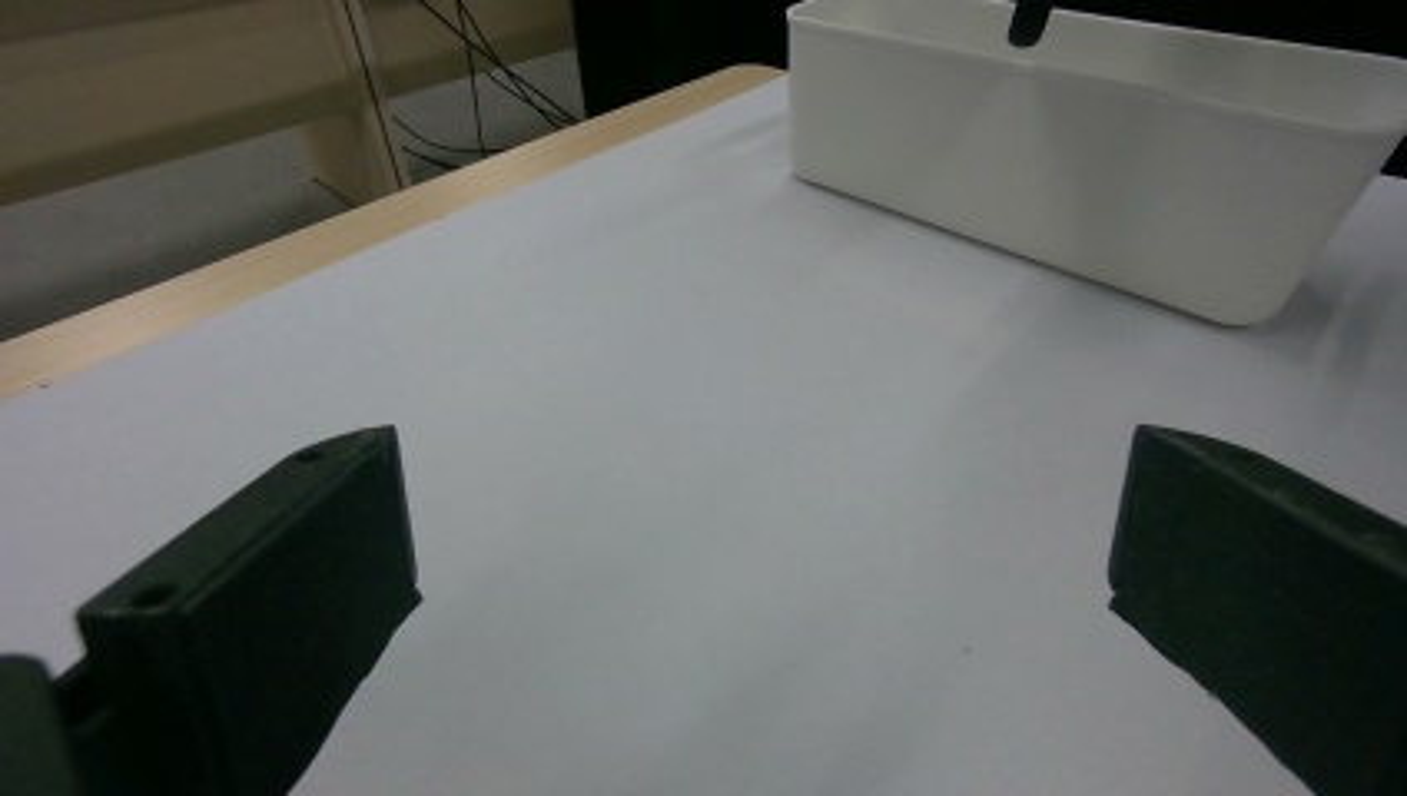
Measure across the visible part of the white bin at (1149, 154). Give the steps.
True size ≈ 26.0 cm
Opposite edges: (790, 116), (1355, 197)
Apparent size = sqrt((1355 - 790)^2 + (197 - 116)^2) = 571 px
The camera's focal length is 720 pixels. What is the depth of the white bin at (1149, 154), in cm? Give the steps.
Distance from the camera = focal length * true size / apparent size = 720 * 26.0 / 571 = 32.8 cm
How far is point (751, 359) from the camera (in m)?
0.318
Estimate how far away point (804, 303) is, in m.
0.351
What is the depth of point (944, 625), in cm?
21.9
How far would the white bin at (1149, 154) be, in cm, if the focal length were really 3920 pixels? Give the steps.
Distance from the camera = focal length * true size / apparent size = 3920 * 26.0 / 571 = 178.5 cm
